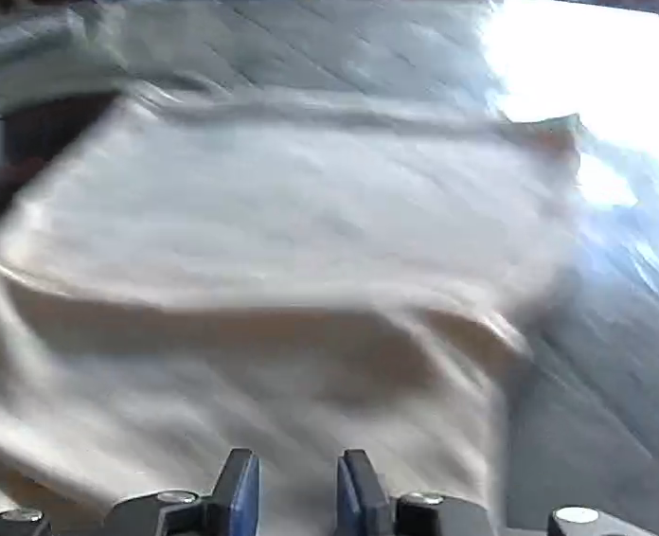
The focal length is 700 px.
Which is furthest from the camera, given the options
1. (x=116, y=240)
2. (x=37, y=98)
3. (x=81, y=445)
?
(x=37, y=98)

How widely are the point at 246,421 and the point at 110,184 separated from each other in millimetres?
205

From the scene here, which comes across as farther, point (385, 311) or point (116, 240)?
point (116, 240)

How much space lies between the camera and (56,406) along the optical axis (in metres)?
0.23

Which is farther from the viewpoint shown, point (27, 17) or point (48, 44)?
point (27, 17)

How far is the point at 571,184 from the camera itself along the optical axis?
330 millimetres

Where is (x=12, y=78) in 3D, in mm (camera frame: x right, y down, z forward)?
(-270, -166, 547)

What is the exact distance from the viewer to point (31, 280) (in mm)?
266

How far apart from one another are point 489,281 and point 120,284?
0.507ft

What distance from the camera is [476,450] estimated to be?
20.2 cm

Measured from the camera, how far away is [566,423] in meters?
0.22

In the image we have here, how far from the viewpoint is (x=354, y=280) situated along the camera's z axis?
0.931ft

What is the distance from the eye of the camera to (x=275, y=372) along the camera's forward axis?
0.23 metres

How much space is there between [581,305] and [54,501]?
207 millimetres

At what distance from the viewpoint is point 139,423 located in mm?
218

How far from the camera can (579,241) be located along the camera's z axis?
30.3cm

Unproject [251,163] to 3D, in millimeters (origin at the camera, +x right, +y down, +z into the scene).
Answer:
(-41, -56, 370)

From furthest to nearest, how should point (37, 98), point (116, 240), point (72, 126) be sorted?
1. point (37, 98)
2. point (72, 126)
3. point (116, 240)

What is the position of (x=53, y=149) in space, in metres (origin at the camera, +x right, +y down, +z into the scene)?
(-0.178, -0.078, 0.427)

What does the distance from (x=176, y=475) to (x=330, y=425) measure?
4.9cm

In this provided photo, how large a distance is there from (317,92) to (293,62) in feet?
0.22
